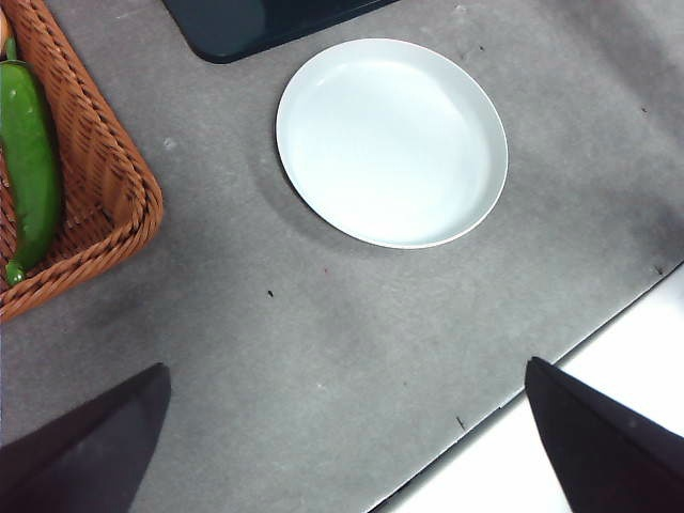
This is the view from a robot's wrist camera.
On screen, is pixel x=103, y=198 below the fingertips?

no

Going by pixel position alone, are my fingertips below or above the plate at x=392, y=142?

below

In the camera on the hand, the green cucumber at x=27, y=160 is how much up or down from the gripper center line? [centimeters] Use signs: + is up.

+2.1

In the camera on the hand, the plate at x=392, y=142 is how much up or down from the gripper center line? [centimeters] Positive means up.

+2.0

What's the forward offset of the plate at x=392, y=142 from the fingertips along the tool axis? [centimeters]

30.0

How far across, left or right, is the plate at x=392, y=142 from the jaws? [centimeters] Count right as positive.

+3.4

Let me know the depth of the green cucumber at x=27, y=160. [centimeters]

30.5

